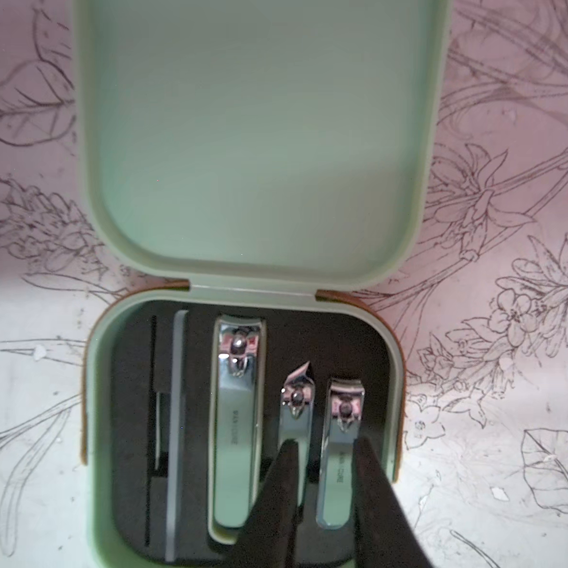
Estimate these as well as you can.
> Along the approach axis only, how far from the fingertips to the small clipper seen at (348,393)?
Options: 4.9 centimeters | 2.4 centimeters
2.4 centimeters
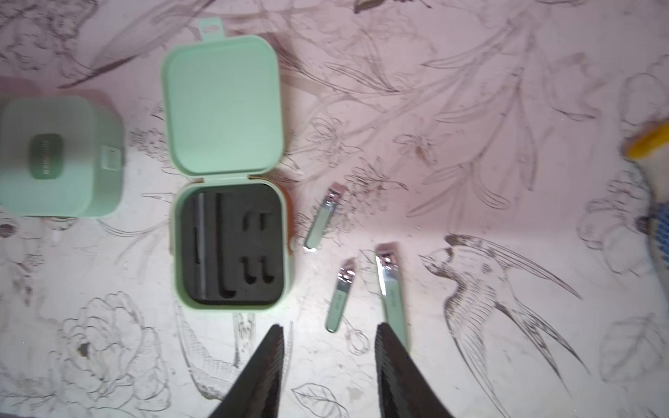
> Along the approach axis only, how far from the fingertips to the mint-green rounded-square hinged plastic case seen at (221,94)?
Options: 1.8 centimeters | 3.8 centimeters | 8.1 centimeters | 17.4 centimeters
17.4 centimeters
